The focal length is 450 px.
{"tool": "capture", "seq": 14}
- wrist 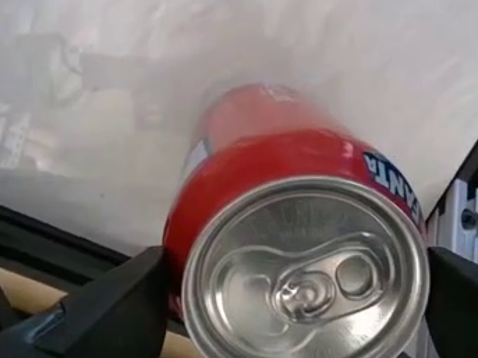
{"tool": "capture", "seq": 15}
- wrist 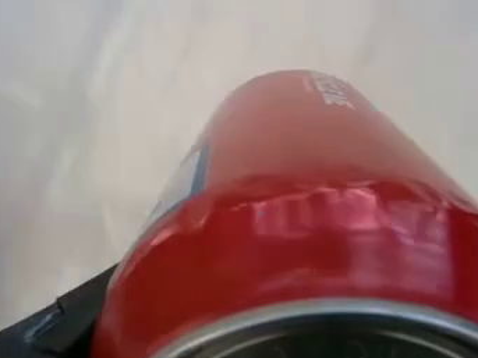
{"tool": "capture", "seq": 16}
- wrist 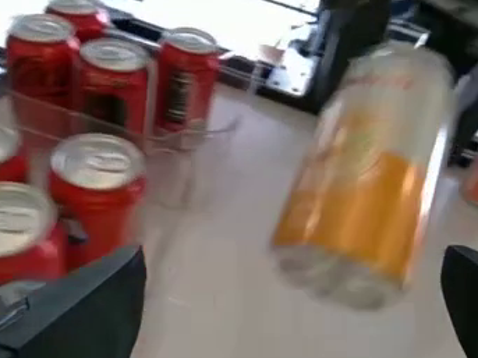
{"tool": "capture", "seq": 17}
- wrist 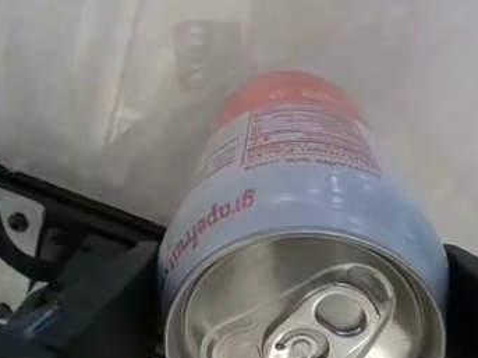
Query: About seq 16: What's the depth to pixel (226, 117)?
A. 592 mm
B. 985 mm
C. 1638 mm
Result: A
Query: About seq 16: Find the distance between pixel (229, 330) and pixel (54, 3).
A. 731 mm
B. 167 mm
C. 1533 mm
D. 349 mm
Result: D
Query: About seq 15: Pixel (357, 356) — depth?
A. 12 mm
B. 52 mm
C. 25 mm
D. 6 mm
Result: B
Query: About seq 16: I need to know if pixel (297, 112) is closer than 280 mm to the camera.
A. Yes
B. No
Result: B
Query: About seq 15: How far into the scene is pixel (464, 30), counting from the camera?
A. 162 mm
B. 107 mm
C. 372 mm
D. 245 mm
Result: D
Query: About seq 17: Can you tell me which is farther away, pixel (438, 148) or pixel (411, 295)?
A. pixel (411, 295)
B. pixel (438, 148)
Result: B
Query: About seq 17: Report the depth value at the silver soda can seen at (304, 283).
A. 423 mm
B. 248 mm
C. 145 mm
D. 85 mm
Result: D
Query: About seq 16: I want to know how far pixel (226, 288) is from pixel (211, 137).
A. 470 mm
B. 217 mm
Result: B
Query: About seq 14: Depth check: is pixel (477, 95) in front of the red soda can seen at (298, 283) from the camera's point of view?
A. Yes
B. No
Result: B
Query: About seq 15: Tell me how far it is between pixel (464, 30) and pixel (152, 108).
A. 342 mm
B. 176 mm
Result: B
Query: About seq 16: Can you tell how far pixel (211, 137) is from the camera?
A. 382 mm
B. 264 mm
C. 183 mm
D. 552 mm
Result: D
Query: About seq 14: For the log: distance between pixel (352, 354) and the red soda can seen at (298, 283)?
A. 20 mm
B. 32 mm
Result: A
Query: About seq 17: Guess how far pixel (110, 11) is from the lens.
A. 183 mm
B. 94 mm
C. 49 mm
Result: A
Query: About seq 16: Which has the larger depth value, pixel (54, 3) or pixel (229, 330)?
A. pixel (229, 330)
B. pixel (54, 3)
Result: B
